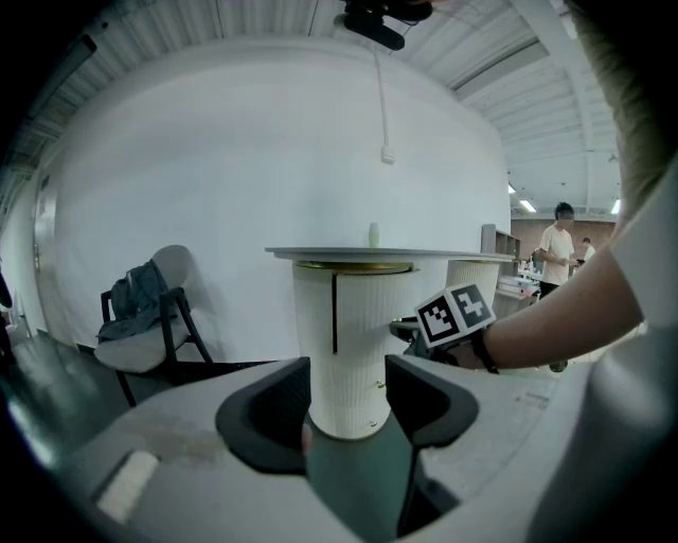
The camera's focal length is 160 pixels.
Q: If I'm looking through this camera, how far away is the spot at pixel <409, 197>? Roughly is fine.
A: 0.94 m
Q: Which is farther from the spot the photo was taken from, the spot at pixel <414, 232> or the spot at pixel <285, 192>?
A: the spot at pixel <414, 232>
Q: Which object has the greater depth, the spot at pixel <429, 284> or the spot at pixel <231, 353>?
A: the spot at pixel <429, 284>
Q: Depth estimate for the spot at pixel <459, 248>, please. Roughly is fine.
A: 1.17 m
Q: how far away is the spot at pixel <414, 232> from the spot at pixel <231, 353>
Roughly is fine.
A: 1.38 m
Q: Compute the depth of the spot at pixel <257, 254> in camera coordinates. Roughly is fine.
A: 0.74 m
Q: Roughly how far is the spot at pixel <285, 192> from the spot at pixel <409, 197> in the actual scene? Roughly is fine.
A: 0.76 m
